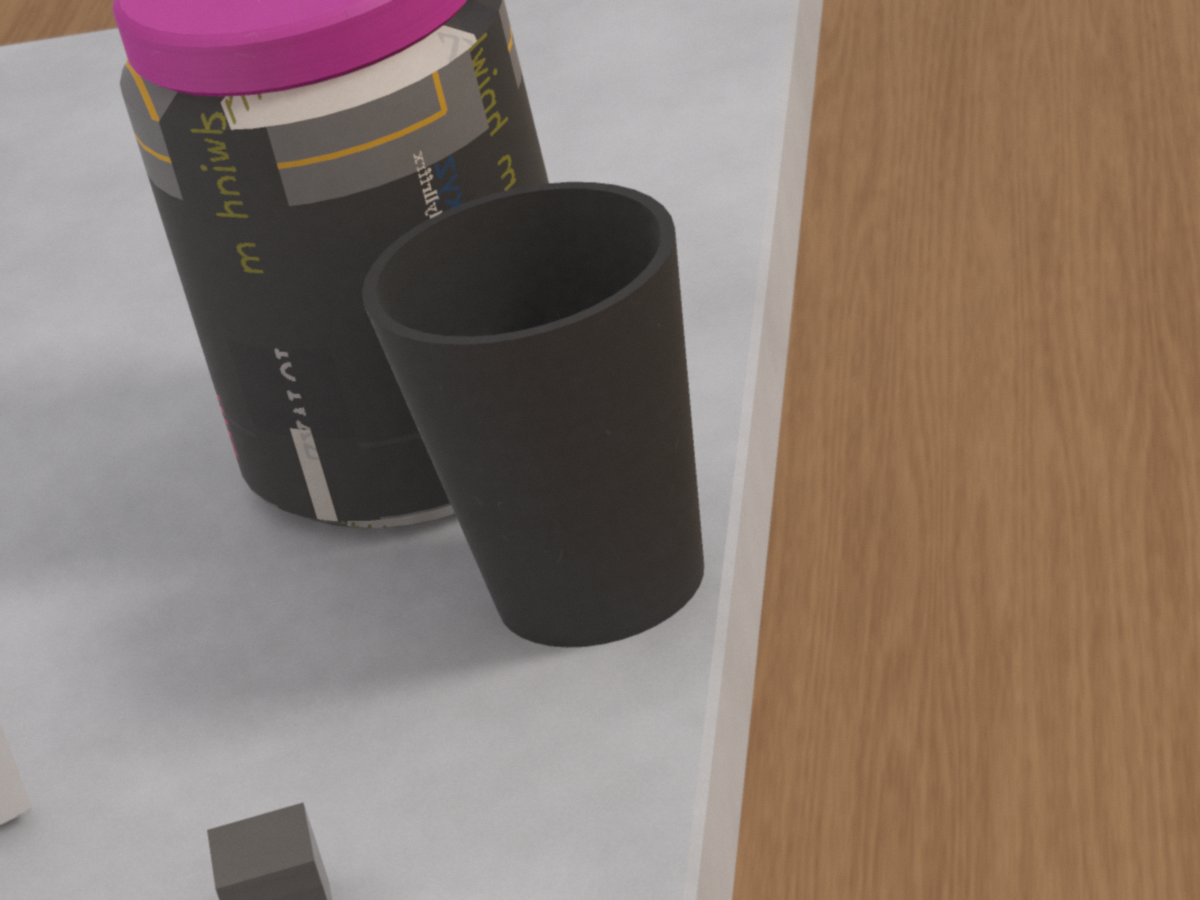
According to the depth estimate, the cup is 0.680 m from the camera.
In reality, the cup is 0.057 m wide.
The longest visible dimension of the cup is 0.099 m.
